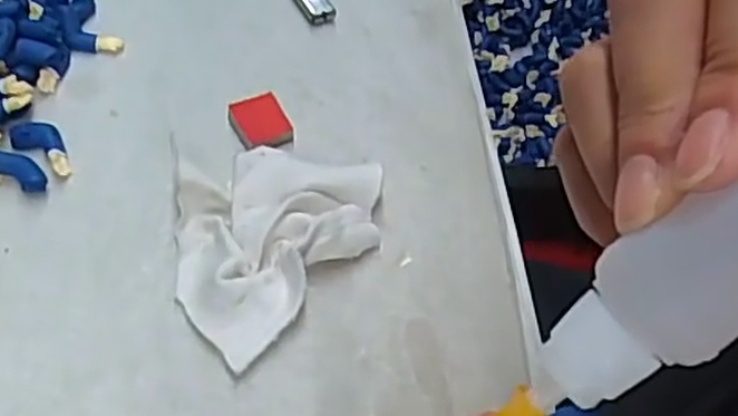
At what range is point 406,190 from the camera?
0.29 metres

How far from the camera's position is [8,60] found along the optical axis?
295 millimetres

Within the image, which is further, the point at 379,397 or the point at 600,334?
the point at 379,397

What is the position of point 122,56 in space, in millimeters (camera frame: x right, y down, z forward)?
(-98, -60, 318)

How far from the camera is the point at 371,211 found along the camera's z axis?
280 millimetres

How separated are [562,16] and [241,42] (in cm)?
43.6

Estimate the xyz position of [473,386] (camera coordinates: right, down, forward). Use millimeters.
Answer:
(31, 54, 251)

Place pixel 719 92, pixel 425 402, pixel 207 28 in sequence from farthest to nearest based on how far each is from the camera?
pixel 207 28 → pixel 425 402 → pixel 719 92

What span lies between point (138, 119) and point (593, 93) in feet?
0.64

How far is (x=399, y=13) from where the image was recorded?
34.4cm

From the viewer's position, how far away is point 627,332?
137 mm

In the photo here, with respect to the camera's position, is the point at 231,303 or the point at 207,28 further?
the point at 207,28

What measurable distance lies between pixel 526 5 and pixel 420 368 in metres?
0.51

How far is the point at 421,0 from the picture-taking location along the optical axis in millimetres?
349

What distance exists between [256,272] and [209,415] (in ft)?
0.15

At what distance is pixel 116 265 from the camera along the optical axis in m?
0.26

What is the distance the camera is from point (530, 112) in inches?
24.85

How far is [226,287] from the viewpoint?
9.97 inches

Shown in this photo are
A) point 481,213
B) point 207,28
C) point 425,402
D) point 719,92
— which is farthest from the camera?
point 207,28

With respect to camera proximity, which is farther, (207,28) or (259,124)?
(207,28)

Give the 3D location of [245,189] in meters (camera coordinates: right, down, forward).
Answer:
(-0.042, -0.007, 0.274)

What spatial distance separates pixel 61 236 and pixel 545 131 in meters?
0.42

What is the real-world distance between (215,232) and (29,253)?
0.06 metres
